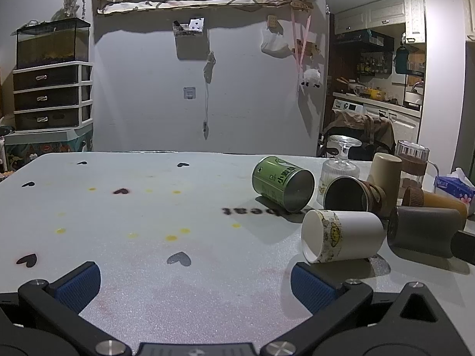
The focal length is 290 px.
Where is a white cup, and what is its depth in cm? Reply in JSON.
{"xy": [332, 236], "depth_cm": 28.9}
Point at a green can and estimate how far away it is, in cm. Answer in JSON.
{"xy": [281, 181], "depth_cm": 42.7}
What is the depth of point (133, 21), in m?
1.107
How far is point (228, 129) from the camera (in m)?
1.315
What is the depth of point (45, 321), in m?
0.071
